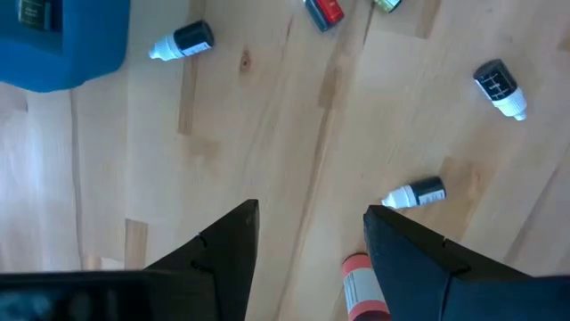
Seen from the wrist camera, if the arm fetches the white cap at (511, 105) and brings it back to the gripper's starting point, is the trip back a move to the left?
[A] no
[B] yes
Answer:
[B]
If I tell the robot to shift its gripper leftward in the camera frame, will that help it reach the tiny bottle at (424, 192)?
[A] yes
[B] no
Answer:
[B]
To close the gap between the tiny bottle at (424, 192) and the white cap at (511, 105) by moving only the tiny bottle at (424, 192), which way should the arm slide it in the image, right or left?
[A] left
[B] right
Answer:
[B]
